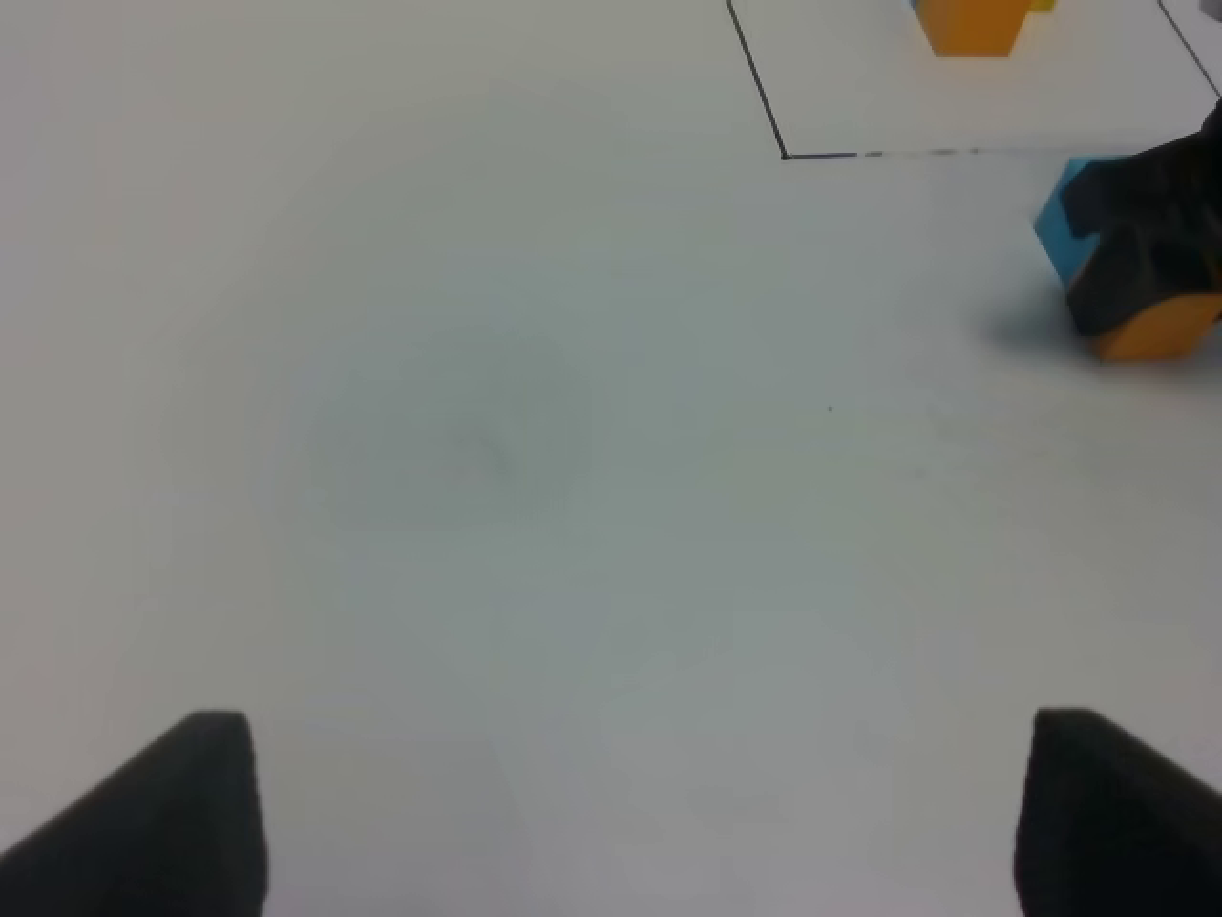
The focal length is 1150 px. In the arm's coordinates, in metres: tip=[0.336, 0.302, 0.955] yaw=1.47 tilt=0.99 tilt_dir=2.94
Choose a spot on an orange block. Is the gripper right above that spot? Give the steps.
Orange block: pixel (1163, 335)
Spot straight below the gripper: below the picture
Gap right in the picture ~ 0.248 m
Gap up in the picture ~ 0.255 m
Picture right, in the arm's axes = (cos(yaw), sin(yaw)) = (cos(1.47), sin(1.47)) = (0.101, 0.995)
Picture up, in the arm's axes = (-sin(yaw), cos(yaw)) = (-0.995, 0.101)
Move = gap right * picture right + gap up * picture up = 0.248 * (0.101, 0.995) + 0.255 * (-0.995, 0.101) = (-0.229, 0.273) m
New position = tip + move = (0.336, 0.302) + (-0.229, 0.273) = (0.107, 0.575) m
Distance to move = sqrt((-0.229)**2 + 0.273**2) = 0.356 m
Lined up (within 0.02 m)? 0.356 >= 0.02, so no
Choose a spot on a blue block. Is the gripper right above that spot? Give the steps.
Blue block: pixel (1058, 228)
Spot straight below the gripper: below the picture
Gap right in the picture ~ 0.219 m
Gap up in the picture ~ 0.314 m
Picture right, in the arm's axes = (cos(yaw), sin(yaw)) = (cos(1.47), sin(1.47)) = (0.101, 0.995)
Picture up, in the arm's axes = (-sin(yaw), cos(yaw)) = (-0.995, 0.101)
Move = gap right * picture right + gap up * picture up = 0.219 * (0.101, 0.995) + 0.314 * (-0.995, 0.101) = (-0.290, 0.250) m
New position = tip + move = (0.336, 0.302) + (-0.290, 0.250) = (0.046, 0.552) m
Distance to move = sqrt((-0.290)**2 + 0.250**2) = 0.383 m
Lined up (within 0.02 m)? 0.383 >= 0.02, so no
